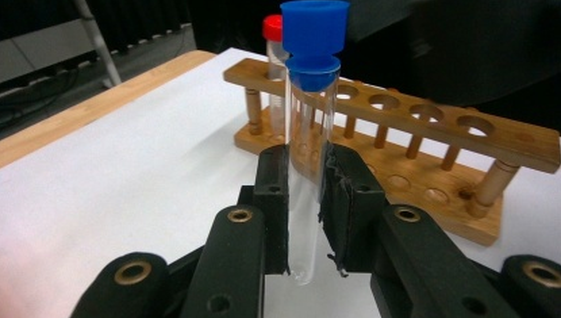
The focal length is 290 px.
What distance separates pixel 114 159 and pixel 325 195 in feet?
0.94

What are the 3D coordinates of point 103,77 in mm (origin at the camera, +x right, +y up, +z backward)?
(-1087, 498, -1785)

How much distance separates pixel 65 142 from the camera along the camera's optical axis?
1.077 feet

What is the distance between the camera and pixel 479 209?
0.21 m

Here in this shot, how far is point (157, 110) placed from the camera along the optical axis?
0.37 metres

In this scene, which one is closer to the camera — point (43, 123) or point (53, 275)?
point (53, 275)

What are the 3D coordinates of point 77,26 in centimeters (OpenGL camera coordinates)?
(-99.5, 65.1, -142.4)

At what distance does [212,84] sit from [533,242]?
1.263 ft

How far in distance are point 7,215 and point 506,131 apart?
1.287 ft

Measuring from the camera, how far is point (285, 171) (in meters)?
0.08

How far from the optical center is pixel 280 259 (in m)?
0.08

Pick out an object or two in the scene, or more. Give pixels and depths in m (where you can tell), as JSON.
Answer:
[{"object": "blue cap", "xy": [314, 72], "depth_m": 0.064}, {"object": "wooden rack", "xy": [396, 133]}]

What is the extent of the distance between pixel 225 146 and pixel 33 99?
1884mm

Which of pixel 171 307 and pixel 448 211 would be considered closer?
pixel 171 307

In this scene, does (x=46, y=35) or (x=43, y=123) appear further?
(x=46, y=35)

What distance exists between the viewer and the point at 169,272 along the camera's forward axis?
2.37 inches

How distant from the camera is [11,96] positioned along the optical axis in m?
1.64

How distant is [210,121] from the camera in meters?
0.35
